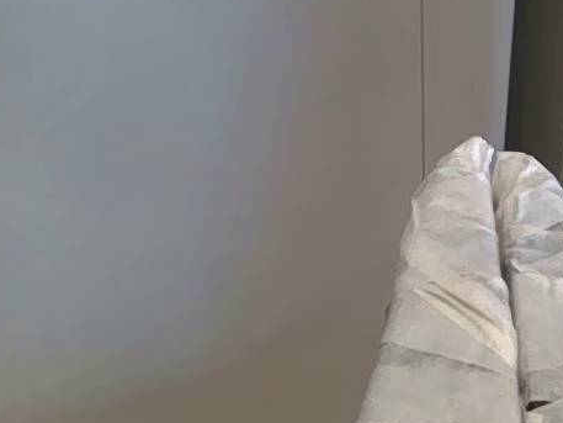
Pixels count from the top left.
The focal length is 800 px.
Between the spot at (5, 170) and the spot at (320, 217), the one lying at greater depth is the spot at (320, 217).
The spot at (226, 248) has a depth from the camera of 450 millimetres.
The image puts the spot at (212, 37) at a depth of 374 millimetres.
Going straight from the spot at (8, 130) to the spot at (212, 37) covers 95 millimetres.
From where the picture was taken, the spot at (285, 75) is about 402 millimetres away.
